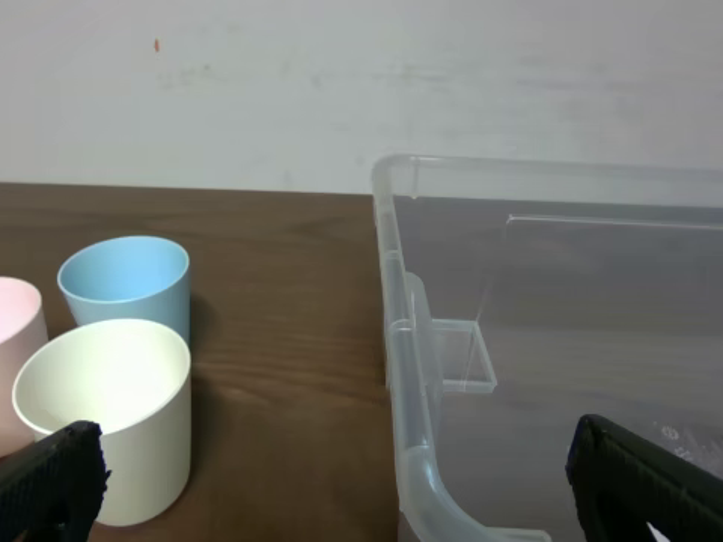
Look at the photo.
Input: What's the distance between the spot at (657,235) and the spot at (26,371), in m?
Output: Around 0.401 metres
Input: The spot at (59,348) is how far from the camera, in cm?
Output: Around 23.3 centimetres
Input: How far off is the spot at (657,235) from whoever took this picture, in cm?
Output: Around 36.2 centimetres
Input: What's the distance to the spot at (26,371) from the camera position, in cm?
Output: Around 21.4 centimetres
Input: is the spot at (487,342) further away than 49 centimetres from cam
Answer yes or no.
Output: No
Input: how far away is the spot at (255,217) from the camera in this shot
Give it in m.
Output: Around 0.544 metres
